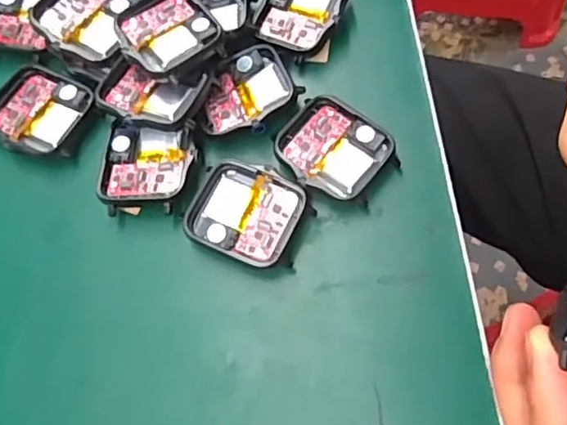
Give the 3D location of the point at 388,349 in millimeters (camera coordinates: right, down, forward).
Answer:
(39, 50, 219)

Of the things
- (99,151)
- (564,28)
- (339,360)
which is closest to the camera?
(339,360)

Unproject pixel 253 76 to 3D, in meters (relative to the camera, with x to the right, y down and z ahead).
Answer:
(-0.012, -0.061, 0.257)

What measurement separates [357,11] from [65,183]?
0.152 metres

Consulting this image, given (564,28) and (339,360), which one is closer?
(339,360)

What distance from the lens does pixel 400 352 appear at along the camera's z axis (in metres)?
0.219

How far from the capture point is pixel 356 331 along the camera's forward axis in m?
0.223

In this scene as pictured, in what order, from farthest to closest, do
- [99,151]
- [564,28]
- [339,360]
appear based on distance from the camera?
[564,28], [99,151], [339,360]

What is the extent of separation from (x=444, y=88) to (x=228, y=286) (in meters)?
0.319

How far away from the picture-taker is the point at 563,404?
0.559 ft

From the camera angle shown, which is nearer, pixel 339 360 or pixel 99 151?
pixel 339 360

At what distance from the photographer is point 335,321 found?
8.89 inches

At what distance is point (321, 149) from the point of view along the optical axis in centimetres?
24.3

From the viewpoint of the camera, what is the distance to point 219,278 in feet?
0.784

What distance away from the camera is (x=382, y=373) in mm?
217

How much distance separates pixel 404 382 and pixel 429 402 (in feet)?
0.036

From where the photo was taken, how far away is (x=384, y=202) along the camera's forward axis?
0.239 metres

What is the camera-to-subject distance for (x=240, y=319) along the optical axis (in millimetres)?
233

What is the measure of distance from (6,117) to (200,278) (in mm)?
114

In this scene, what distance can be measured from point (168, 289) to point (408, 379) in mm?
97

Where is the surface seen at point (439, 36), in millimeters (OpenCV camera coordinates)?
(309, -346, 1100)

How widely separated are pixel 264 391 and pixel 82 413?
0.065 metres
